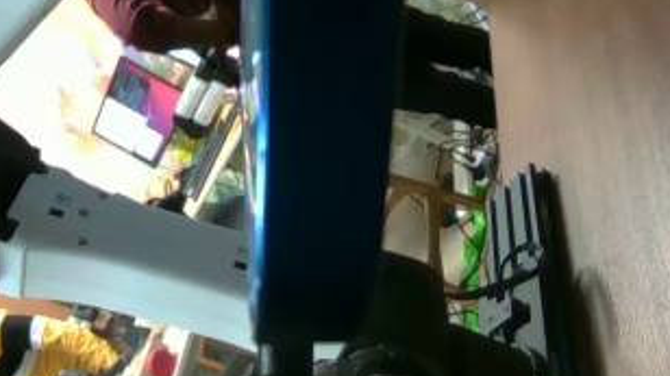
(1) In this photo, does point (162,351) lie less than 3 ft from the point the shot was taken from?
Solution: no
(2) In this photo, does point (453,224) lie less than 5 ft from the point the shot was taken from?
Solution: no
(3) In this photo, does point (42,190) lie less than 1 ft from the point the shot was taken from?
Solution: no
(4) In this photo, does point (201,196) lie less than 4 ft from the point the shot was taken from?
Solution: no
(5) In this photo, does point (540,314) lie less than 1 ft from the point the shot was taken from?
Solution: no
